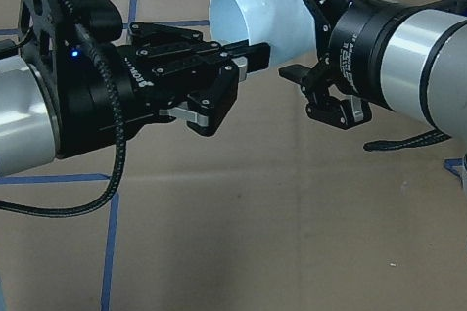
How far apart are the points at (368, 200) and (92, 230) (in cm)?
35.1
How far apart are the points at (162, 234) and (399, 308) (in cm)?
30.6
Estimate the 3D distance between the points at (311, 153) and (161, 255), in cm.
23.2
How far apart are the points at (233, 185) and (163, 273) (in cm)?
14.2
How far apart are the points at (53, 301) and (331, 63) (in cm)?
51.3
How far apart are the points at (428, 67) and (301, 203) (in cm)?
46.1
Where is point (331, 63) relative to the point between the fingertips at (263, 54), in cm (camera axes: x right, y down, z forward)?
5.2, 1.8, -6.0
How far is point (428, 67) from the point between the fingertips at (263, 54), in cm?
18.1
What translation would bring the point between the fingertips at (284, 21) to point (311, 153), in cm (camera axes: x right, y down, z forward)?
3.4, 10.7, 28.1
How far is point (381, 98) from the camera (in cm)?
46.8
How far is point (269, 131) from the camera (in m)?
0.907
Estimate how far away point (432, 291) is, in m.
0.809
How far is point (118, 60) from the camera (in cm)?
46.6
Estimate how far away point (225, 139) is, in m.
0.908
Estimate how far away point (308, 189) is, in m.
0.873
